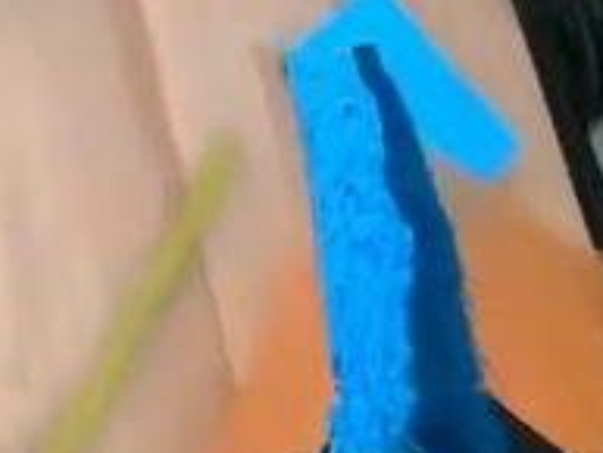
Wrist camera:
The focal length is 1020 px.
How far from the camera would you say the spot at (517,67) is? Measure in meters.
0.508 m
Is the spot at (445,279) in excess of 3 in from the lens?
yes
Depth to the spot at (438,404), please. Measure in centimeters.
8.4 cm
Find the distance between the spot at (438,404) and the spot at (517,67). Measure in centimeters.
44.5 cm
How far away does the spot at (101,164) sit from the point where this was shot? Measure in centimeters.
40.8 cm
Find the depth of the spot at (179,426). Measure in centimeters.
38.5 cm
